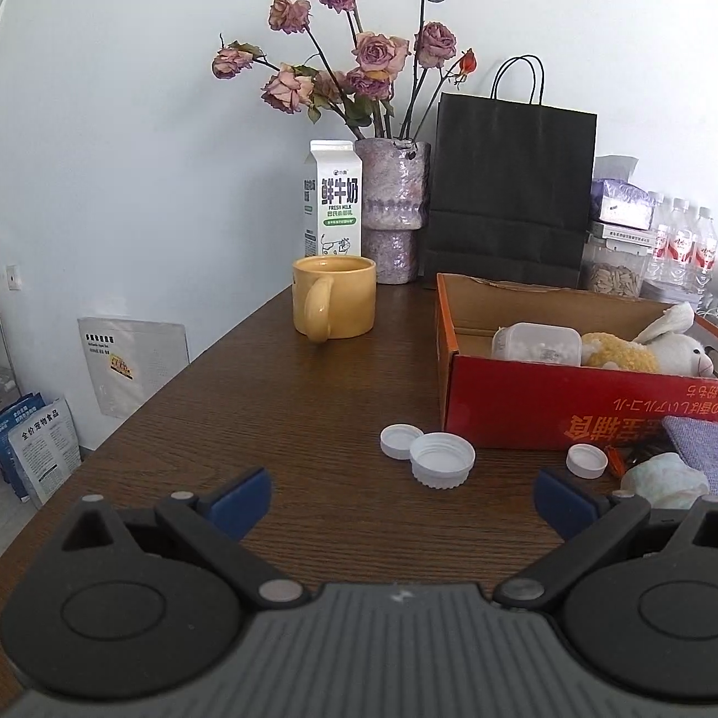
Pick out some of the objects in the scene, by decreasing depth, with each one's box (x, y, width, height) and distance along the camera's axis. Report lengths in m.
clear plastic bottle: [646, 192, 27, 87], 0.625 m
clear plastic bottle: [662, 198, 32, 90], 0.619 m
clear plastic container: [580, 236, 73, 62], 0.595 m
black paper bag: [425, 56, 171, 231], 0.587 m
purple flower vase: [355, 138, 75, 146], 0.578 m
white milk carton: [304, 140, 58, 116], 0.548 m
purple tissue pack: [590, 179, 64, 51], 0.535 m
yellow mug: [292, 255, 84, 88], 0.420 m
clear plastic container: [492, 323, 90, 43], 0.314 m
plush toy: [581, 303, 133, 74], 0.305 m
white plastic bottle cap: [380, 424, 44, 37], 0.273 m
white plastic bottle cap: [566, 444, 42, 35], 0.257 m
white plastic bottle cap: [410, 432, 66, 57], 0.246 m

